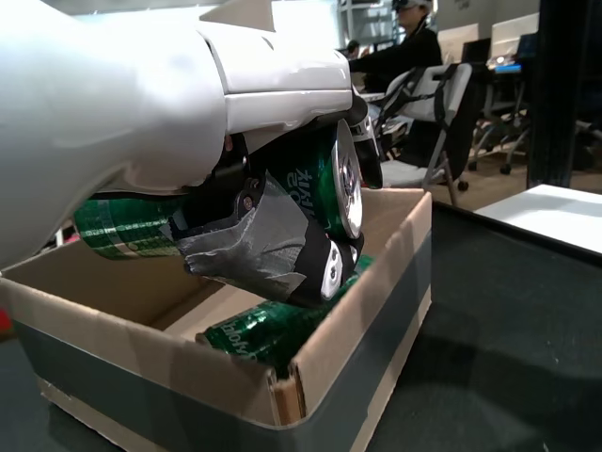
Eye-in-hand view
The range from the camera to the surface at [462, 106] is 156.9 centimetres.
The range from the camera to the surface at [304, 320] is 21.7 centimetres.
The range from the camera to the surface at [400, 261] is 20.8 centimetres.
